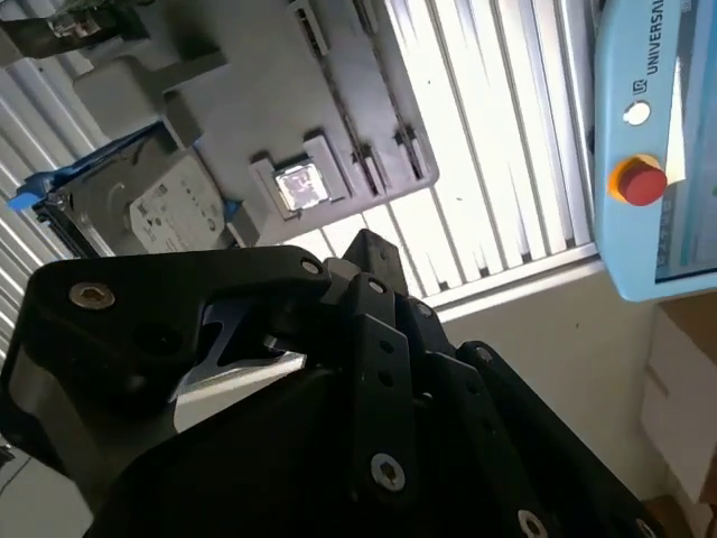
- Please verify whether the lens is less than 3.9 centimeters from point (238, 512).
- no
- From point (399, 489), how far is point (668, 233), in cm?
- 39.0 centimeters
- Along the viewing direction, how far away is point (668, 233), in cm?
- 35.7 centimeters
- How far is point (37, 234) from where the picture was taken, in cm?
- 39.4 centimeters
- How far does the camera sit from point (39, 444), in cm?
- 7.3 centimeters
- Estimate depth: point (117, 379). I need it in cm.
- 6.6 centimeters
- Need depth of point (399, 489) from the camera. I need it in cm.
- 6.1 centimeters
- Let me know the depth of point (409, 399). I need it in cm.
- 7.9 centimeters
